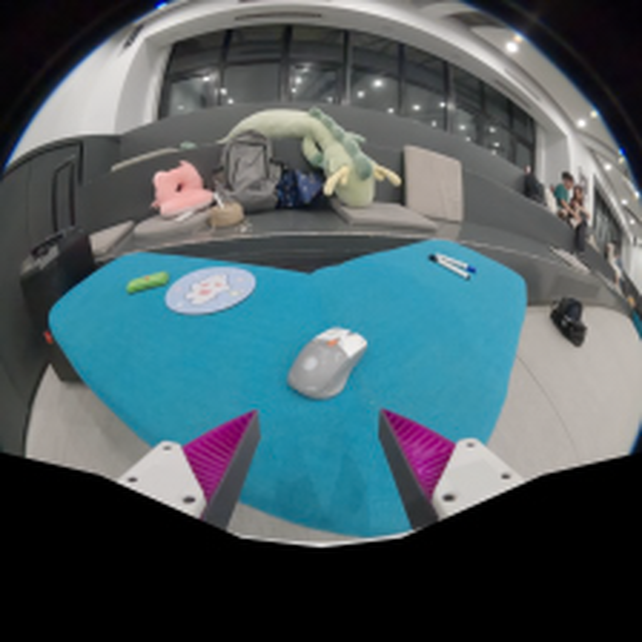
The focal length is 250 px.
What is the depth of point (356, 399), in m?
0.29
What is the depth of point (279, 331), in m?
0.39
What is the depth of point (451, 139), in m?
1.58
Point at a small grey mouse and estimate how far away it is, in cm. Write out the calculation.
Location: (325, 365)
Endpoints: (305, 349), (347, 374)
Size in pixels = √((347 - 305)² + (374 - 349)²) = 49 px
Physical size ≈ 5.9 cm
Depth = focal length × physical size / size in pixels = 250 × 5.9 / 49 = 30.1 cm
